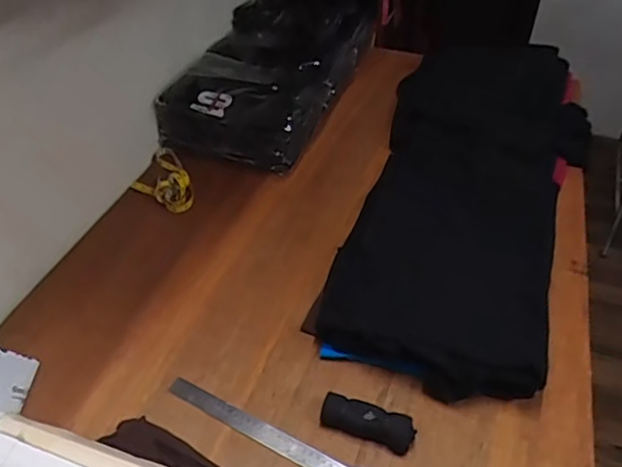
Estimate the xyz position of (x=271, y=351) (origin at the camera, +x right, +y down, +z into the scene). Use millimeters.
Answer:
(-61, 182, 883)

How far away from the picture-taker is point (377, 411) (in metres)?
0.77

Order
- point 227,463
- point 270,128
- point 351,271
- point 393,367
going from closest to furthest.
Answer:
point 227,463 → point 393,367 → point 351,271 → point 270,128

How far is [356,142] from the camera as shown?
128.7cm

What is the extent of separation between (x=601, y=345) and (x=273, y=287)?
140.5cm

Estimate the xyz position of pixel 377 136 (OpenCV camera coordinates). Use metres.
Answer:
(0.151, -0.222, 1.298)

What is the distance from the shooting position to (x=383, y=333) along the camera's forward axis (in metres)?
0.83

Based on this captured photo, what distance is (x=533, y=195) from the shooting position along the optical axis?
119.2cm

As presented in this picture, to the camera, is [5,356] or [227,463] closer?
[227,463]

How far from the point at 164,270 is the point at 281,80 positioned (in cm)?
51.1

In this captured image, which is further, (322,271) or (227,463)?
(322,271)

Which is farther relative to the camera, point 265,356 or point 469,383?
point 265,356

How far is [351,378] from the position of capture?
0.85 metres

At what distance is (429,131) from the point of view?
127.0cm

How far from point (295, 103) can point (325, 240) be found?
0.991 feet

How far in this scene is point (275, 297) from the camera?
0.96 metres

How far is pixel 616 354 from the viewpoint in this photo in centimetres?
187.7

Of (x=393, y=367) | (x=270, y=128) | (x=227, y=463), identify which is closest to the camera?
(x=227, y=463)

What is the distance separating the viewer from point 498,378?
2.565 ft

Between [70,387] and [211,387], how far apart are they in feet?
0.66

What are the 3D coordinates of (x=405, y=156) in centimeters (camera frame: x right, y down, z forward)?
(20.6, -16.7, 123.5)

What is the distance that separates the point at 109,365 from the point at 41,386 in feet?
0.32

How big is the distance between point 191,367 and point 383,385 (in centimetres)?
28.8
